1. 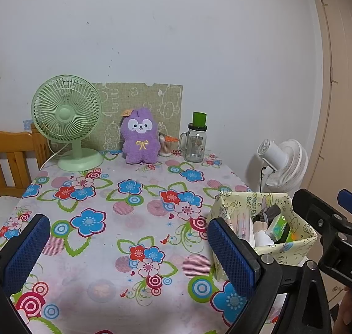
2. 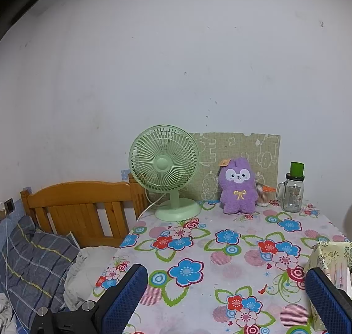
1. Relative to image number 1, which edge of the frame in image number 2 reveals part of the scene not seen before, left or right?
Left.
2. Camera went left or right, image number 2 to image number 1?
Right.
